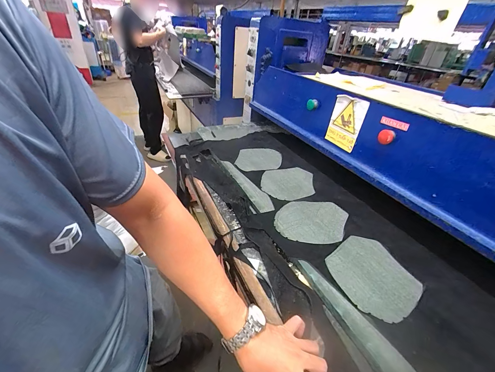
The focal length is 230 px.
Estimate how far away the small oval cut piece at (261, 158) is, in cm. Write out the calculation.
Opposite edges: (235, 161), (282, 157)
Actual size ≈ 19.9 cm
Apparent size = √((282 − 235)² + (161 − 157)²) = 47 px
Distance = focal length × actual size / apparent size = 230 × 19.9 / 47 = 97.4 cm
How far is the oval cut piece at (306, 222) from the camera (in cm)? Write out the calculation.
Opposite edges: (273, 221), (345, 224)
Actual size ≈ 21.3 cm
Apparent size = √((345 − 273)² + (224 − 221)²) = 72 px
Distance = focal length × actual size / apparent size = 230 × 21.3 / 72 = 68.0 cm
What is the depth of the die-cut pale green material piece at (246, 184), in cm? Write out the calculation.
Opposite edges: (227, 161), (267, 212)
Actual size ≈ 23.4 cm
Apparent size = √((267 − 227)² + (212 − 161)²) = 65 px
Distance = focal length × actual size / apparent size = 230 × 23.4 / 65 = 82.8 cm
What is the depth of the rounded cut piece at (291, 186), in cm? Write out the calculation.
Opposite edges: (260, 187), (312, 182)
Actual size ≈ 19.1 cm
Apparent size = √((312 − 260)² + (187 − 182)²) = 52 px
Distance = focal length × actual size / apparent size = 230 × 19.1 / 52 = 84.5 cm
